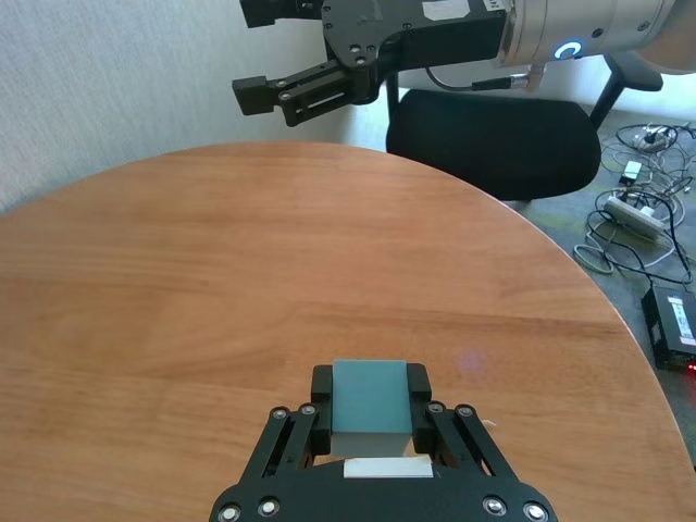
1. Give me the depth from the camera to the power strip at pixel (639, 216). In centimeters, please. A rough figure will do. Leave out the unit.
139
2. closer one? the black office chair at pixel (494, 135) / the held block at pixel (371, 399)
held block
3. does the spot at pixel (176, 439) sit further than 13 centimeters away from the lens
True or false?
True.
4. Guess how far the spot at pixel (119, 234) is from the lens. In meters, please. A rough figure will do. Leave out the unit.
0.39
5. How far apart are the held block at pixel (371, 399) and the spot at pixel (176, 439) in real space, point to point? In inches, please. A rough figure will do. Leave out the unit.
6
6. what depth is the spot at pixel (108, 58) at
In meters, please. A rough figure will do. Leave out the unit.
0.49
